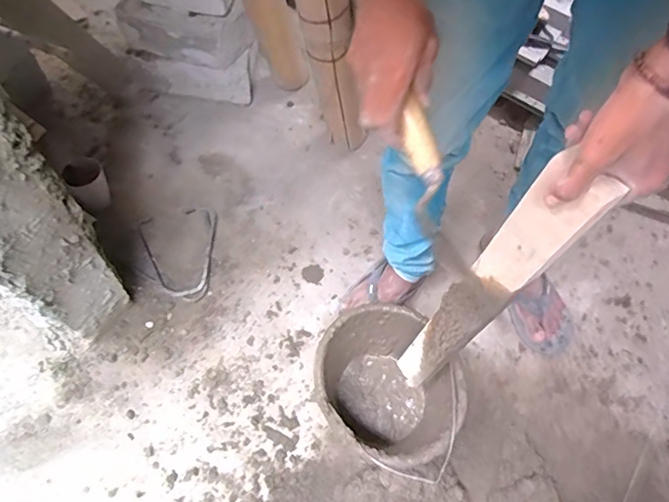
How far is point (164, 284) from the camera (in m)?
1.018
